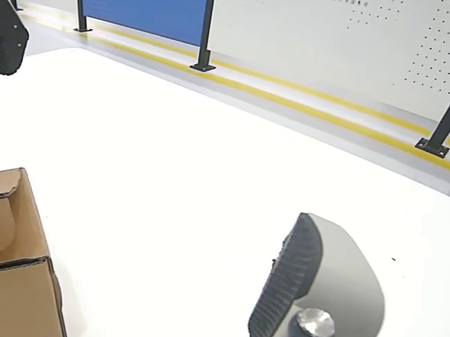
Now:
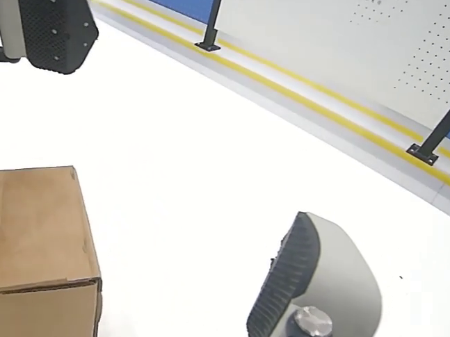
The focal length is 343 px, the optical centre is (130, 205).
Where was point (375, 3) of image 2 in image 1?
[362, 6]
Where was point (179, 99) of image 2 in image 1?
[163, 107]
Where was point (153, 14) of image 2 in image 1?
[148, 43]
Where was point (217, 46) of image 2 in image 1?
[212, 66]
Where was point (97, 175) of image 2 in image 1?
[81, 182]
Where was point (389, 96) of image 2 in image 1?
[390, 95]
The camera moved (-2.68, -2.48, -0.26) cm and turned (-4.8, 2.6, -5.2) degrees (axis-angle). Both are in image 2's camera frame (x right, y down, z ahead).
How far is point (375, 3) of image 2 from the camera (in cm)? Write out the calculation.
Same point in image 1: (362, 6)
Lens distortion: too large to triangulate
Depth by eye ≈ 154.5 cm
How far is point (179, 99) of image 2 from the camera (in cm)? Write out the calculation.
Same point in image 1: (163, 107)
Lens distortion: small
With the camera's turn undone = (163, 107) rotated by (4.8, -2.6, 5.2) degrees = (158, 78)
Disparity in x = 158 - 179 = -21 px
Pixels from centre = 158 - 130 = 28 px
Depth = (focal length * move right - pixels from centre * move ahead) / disparity = (343 * (-2.68) - 28 * (-0.26)) / (-21) = (-919.24 - (-7.28)) / (-21) = -911.96 / (-21) = 43.4 cm
